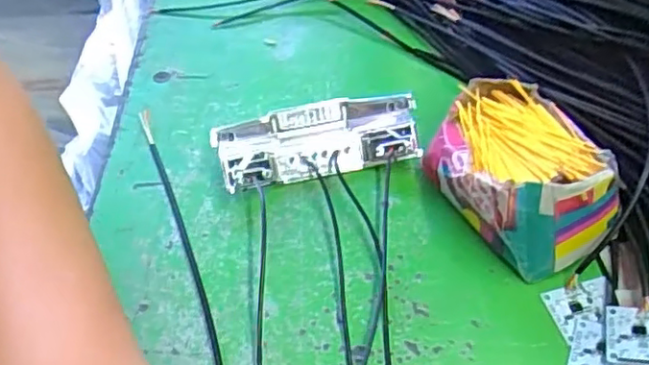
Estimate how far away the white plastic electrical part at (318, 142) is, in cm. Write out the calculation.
Opposite edges: (211, 147), (416, 107)
Actual size ~ 10.4 cm
Size in pixels = sqrt((416 - 211)**2 + (147 - 107)**2) = 209 px
Focal length ~ 640 px
Depth = focal length * actual size / size in pixels = 640 * 10.4 / 209 = 31.8 cm
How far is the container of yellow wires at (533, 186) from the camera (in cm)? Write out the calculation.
Opposite edges: (451, 105), (602, 240)
Actual size ~ 9.2 cm
Size in pixels = sqrt((602 - 451)**2 + (240 - 105)**2) = 203 px
Depth = focal length * actual size / size in pixels = 640 * 9.2 / 203 = 29.0 cm
